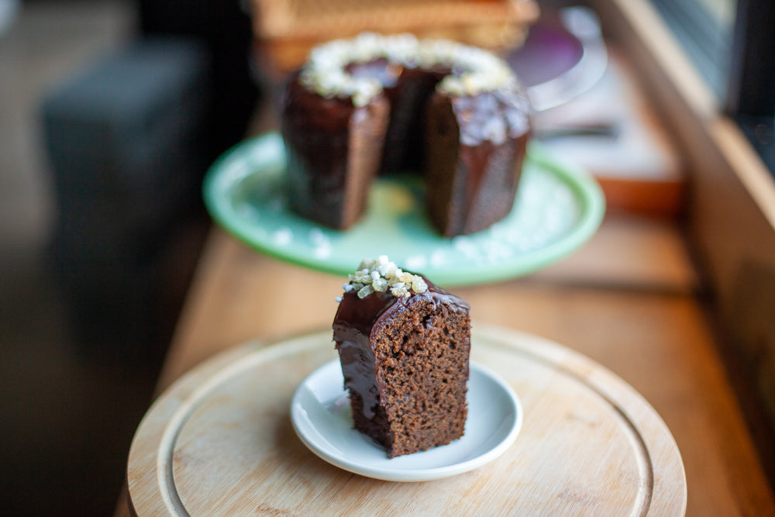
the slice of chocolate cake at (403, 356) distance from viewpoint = 60 centimeters
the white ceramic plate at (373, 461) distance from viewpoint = 60 centimeters
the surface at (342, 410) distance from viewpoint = 62 centimeters
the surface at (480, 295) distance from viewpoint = 81 centimeters
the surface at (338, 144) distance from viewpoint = 76 centimeters
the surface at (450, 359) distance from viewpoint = 61 centimeters
